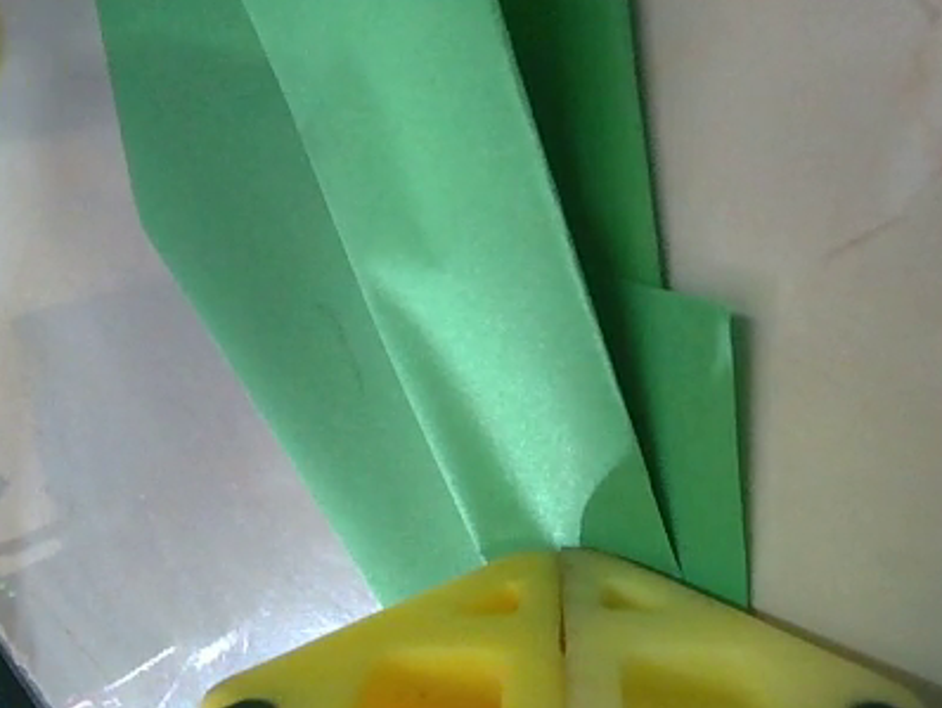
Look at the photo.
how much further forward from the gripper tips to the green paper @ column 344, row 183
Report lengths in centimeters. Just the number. 2.4
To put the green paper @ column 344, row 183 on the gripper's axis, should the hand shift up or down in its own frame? up
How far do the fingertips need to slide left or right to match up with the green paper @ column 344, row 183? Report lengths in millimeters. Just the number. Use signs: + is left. 24
